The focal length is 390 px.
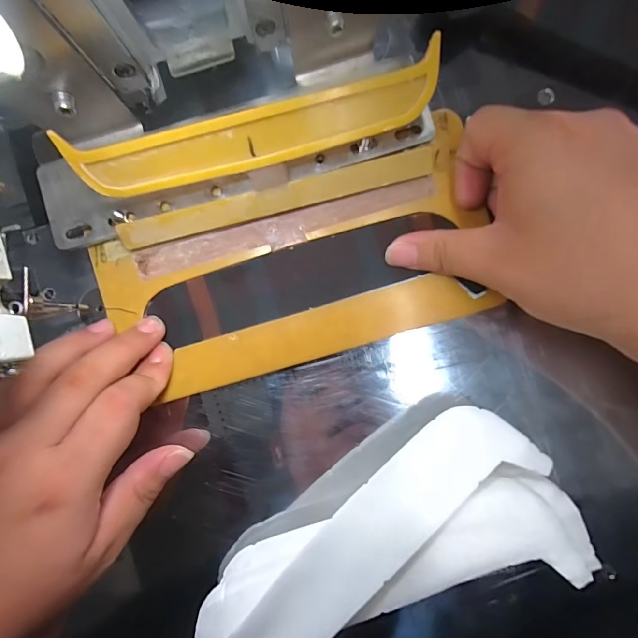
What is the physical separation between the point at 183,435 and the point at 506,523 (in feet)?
0.611

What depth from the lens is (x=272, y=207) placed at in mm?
216

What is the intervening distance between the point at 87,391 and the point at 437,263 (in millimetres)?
187

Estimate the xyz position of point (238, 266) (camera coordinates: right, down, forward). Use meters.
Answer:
(-0.047, -0.030, 0.222)

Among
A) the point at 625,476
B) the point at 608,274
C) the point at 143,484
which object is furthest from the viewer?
the point at 625,476

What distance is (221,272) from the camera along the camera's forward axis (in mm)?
224

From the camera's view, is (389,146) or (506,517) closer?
(506,517)

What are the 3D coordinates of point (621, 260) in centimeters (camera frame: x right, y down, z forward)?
(11.3, -2.2, 14.4)

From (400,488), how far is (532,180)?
154 mm

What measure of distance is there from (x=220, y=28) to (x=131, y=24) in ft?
0.134

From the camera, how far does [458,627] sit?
0.845 feet

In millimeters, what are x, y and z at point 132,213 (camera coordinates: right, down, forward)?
(-105, -59, 217)

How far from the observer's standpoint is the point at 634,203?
14.4cm

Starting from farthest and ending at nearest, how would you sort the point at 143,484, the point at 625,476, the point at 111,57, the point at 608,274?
the point at 625,476 → the point at 143,484 → the point at 111,57 → the point at 608,274

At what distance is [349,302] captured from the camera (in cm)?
22.1

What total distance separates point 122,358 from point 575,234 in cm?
21.4

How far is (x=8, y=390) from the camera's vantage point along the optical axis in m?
0.184

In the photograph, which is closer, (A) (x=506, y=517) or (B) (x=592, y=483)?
(A) (x=506, y=517)

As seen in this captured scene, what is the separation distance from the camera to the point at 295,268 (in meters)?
0.226

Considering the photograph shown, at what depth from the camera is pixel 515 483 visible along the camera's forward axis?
19.7cm

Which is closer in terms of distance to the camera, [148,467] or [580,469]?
[148,467]

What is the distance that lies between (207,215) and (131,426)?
0.116 m

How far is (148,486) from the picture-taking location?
0.203m
